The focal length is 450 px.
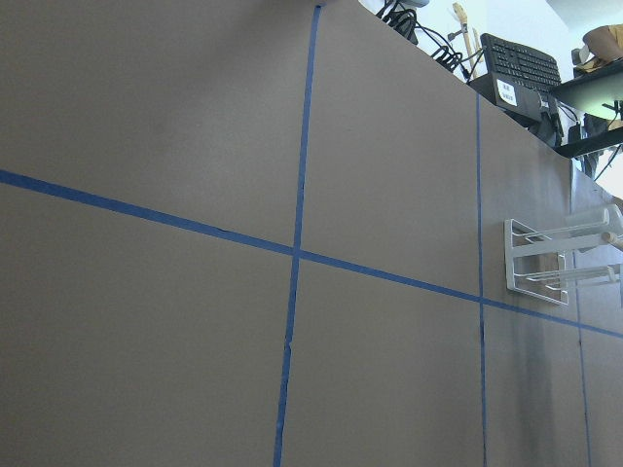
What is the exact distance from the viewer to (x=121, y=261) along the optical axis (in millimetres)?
396

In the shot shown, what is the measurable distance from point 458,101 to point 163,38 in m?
0.546

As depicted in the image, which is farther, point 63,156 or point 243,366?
point 243,366

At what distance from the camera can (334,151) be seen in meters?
0.589

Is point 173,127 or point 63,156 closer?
point 63,156

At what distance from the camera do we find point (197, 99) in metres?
0.470

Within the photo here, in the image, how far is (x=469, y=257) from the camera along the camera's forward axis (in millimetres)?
756

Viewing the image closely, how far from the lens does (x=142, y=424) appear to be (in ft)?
1.263

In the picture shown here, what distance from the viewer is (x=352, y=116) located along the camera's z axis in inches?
24.52

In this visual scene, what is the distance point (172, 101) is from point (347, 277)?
285 mm

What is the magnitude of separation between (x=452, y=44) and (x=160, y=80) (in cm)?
79.8

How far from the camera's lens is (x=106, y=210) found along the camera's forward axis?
1.296 feet

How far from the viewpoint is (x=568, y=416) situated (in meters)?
0.894

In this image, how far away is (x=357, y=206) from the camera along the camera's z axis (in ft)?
1.968

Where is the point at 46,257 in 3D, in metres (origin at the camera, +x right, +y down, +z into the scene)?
(-0.211, 0.017, 0.359)

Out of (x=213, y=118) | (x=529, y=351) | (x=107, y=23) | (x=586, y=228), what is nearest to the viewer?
(x=107, y=23)

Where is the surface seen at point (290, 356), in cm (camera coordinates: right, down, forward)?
(-2.3, 13.1, 49.3)

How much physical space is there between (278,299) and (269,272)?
3.1cm

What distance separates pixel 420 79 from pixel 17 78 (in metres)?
0.578

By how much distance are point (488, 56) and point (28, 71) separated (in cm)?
105.0

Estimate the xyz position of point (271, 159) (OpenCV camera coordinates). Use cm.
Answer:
(-4.7, -8.9, 52.0)

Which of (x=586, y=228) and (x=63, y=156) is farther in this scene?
(x=586, y=228)

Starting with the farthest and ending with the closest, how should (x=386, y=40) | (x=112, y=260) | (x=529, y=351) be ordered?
(x=529, y=351) → (x=386, y=40) → (x=112, y=260)
